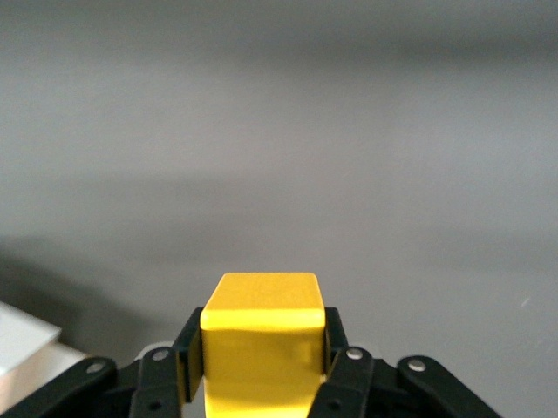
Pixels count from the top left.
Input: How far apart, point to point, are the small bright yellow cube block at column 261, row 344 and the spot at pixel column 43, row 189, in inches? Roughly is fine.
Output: 20
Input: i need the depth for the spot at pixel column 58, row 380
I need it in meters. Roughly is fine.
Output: 0.10
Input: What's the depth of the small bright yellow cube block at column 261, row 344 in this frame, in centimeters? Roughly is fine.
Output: 13
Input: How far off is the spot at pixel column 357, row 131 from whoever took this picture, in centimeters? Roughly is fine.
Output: 42
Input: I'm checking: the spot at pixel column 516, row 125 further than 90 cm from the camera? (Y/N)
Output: N
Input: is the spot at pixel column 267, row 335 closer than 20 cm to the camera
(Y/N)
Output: Y
